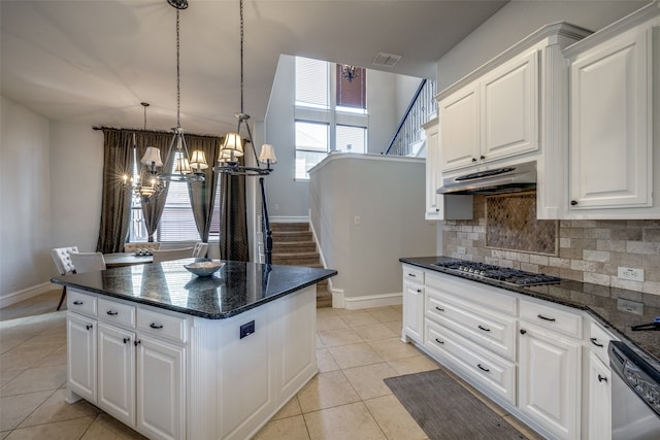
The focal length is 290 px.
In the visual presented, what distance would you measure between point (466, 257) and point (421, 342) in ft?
3.24

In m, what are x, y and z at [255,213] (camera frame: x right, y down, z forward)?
(-1.40, -0.12, 5.45)

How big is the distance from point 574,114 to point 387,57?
2.14m

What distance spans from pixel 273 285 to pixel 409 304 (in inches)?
63.5

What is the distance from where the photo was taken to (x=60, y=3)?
7.89 feet

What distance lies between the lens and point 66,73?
358 centimetres

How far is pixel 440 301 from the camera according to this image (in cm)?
251

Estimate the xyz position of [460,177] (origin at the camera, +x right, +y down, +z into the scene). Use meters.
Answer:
(1.11, -0.36, 2.46)

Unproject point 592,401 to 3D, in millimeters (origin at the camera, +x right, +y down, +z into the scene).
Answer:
(1269, 878, 1401)

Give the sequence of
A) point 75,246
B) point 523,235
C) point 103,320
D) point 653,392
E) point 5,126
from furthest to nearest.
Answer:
1. point 75,246
2. point 5,126
3. point 523,235
4. point 103,320
5. point 653,392

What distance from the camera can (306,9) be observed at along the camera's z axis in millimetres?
2504

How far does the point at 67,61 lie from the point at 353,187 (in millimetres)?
3725

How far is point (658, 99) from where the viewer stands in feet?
4.58

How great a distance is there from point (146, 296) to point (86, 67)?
3.38m

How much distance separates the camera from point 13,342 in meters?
3.16

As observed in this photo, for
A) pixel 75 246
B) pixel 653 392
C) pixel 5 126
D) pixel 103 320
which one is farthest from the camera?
pixel 75 246

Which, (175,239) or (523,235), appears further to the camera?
(175,239)

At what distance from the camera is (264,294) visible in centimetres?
176

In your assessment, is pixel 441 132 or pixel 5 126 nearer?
pixel 441 132

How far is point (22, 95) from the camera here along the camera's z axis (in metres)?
4.23

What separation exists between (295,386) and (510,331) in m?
1.57

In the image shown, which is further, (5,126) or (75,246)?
(75,246)

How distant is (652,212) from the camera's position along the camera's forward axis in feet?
4.65
